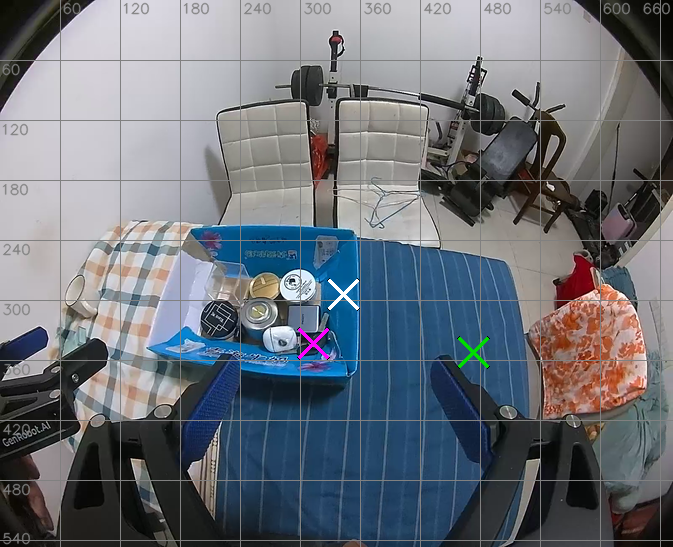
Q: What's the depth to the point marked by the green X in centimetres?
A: 44.8
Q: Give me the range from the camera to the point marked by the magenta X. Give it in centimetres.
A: 41.1
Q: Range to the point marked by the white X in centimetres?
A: 42.1
